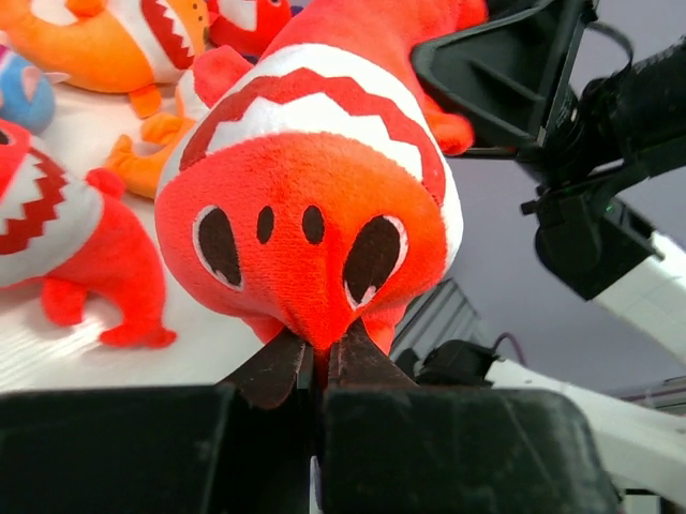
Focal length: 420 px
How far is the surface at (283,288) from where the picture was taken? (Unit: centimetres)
Roughly 9.4 centimetres from the viewpoint.
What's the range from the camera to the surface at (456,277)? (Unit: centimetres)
Roughly 73.8 centimetres.
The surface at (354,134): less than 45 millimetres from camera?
no
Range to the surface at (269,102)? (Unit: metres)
Roughly 0.103 metres.
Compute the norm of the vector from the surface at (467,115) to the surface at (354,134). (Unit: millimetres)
They're about 109 millimetres apart.
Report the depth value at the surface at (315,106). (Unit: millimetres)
Roughly 104 millimetres.
